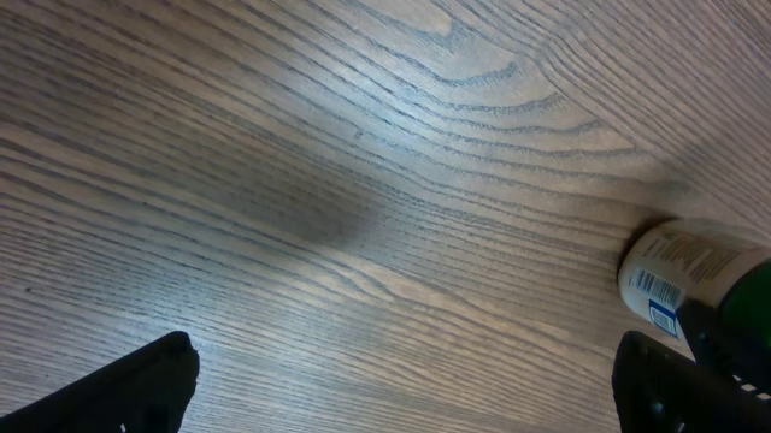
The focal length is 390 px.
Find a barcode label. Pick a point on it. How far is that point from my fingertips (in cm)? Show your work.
Where the fingertips would meet: pixel (384, 355), depth ~ 9.5 cm
Barcode label: pixel (652, 284), depth ~ 22.4 cm
Ahead = object depth - fingertip depth = 22.4 - 9.5 = 12.9 cm
Right of the fingertips ~ 15.4 cm
Down from the fingertips ~ 0.5 cm
Distance = sqrt(ahead**2 + right**2 + down**2) = sqrt(12.9**2 + 15.4**2 + 0.5**2) = 20.1 cm
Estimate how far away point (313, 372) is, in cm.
21.9
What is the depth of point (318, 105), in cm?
17.6
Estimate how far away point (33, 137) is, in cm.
15.4
